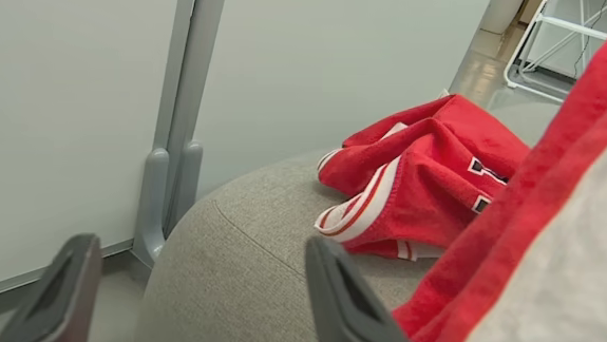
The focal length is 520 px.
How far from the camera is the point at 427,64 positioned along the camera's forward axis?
4.454 feet

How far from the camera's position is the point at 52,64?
540mm

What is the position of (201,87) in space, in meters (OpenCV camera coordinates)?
(-0.148, -0.123, 0.755)

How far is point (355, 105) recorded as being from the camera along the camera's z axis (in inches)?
45.98

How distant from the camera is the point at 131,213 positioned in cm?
75.2

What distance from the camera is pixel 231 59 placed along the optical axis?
2.570 feet

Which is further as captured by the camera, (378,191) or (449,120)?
(449,120)

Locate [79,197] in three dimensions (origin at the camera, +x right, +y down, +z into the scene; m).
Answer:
(-0.298, 0.034, 0.655)

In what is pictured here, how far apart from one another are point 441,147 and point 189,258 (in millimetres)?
227

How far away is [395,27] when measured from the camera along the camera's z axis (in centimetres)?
114.2

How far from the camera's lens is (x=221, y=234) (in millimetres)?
450

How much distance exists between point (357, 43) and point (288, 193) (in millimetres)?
631

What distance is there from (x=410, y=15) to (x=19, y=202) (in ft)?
2.898

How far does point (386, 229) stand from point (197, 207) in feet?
0.618

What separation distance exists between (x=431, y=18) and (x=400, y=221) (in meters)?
0.960

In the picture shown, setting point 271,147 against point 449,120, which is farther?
point 271,147

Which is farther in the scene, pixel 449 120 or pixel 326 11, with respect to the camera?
pixel 326 11

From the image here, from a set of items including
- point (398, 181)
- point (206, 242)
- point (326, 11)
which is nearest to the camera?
point (398, 181)

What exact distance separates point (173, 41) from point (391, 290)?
44.6 cm

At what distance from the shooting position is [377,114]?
1.278 m

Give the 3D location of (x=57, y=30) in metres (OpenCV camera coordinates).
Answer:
(-0.260, -0.154, 0.528)

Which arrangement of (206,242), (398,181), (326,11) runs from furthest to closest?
1. (326,11)
2. (206,242)
3. (398,181)

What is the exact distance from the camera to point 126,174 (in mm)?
710
